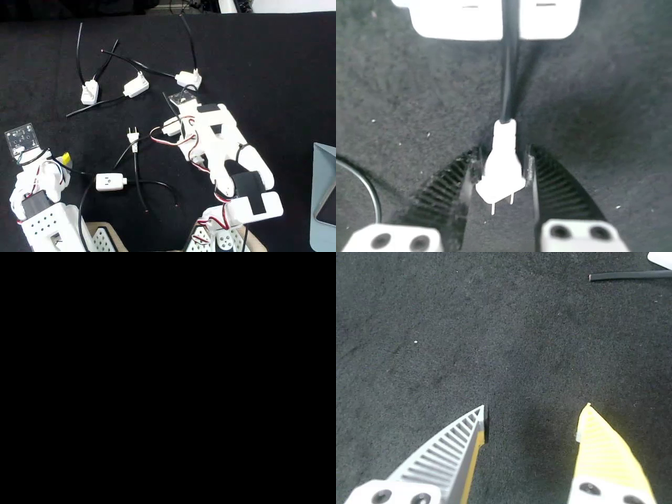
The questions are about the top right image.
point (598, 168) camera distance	0.121 m.
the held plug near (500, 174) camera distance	0.117 m.
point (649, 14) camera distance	0.082 m.
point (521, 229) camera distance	0.154 m.
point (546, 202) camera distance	0.089 m.
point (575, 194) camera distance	0.093 m.
